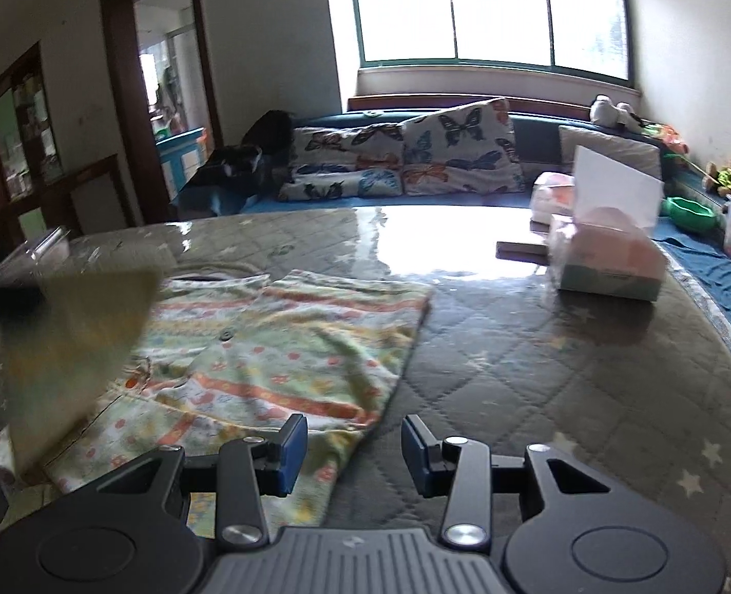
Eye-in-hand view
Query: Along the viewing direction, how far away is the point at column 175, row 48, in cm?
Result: 332.4 cm
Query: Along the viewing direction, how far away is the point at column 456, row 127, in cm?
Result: 173.5 cm
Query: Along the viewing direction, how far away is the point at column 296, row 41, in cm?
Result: 181.0 cm
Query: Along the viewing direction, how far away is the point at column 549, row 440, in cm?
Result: 21.4 cm
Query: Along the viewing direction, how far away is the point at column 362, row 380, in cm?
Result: 26.4 cm
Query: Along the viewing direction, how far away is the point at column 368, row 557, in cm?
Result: 4.8 cm
